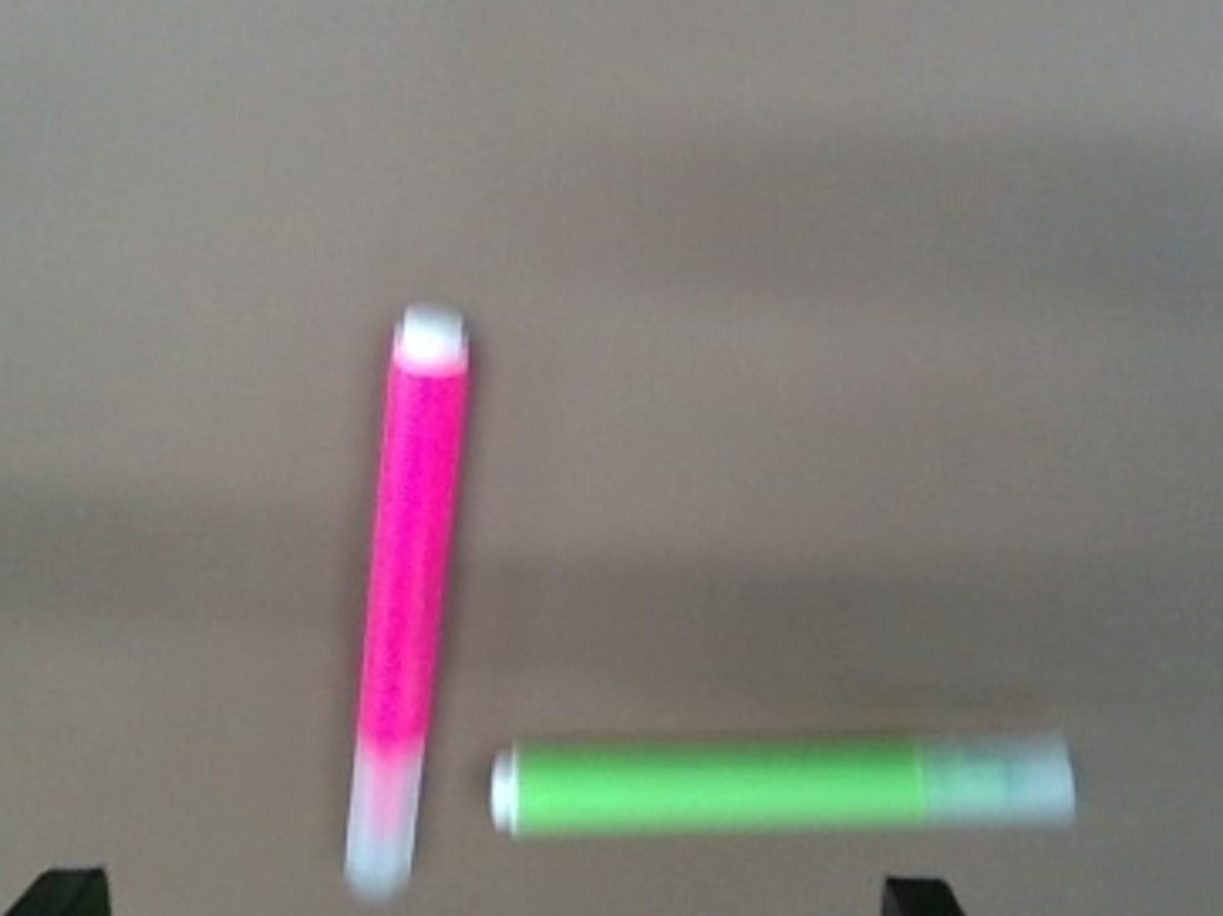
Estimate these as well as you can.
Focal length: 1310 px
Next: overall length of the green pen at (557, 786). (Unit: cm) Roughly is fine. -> 13 cm
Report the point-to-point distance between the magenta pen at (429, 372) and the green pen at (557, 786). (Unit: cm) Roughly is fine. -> 10 cm
